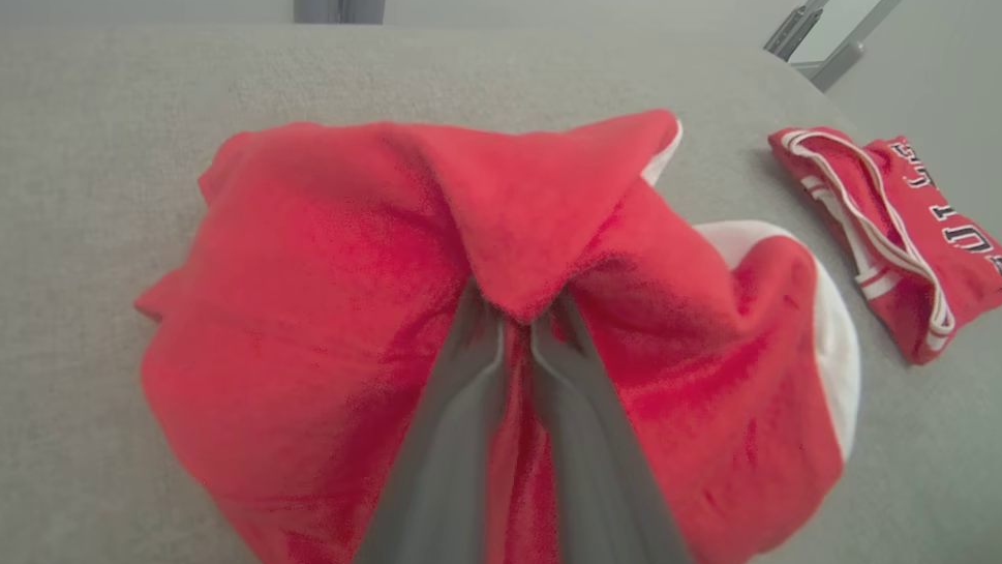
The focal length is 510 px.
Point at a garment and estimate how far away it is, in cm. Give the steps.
Position in the image: (910, 216)
Edge pixels: (837, 130), (970, 321)
Size in the image = √((970 - 837)² + (321 - 130)²) = 233 px
Actual size ≈ 15.0 cm
Depth = focal length × actual size / size in the image = 510 × 15.0 / 233 = 32.8 cm
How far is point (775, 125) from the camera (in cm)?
43.7
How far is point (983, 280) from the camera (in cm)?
32.8
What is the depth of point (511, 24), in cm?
83.0
